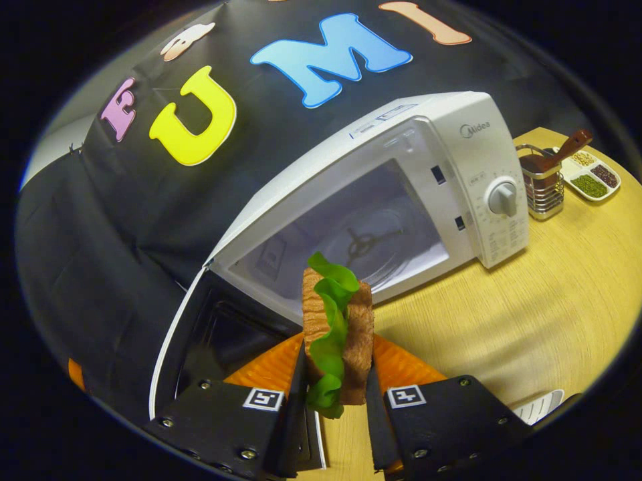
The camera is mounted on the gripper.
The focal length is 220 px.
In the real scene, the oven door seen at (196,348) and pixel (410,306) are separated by two hundred ninety-three millimetres, point to point.
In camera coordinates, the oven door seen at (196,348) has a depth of one hundred sixty-five millimetres.
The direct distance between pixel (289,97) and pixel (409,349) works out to six hundred forty-four millimetres.
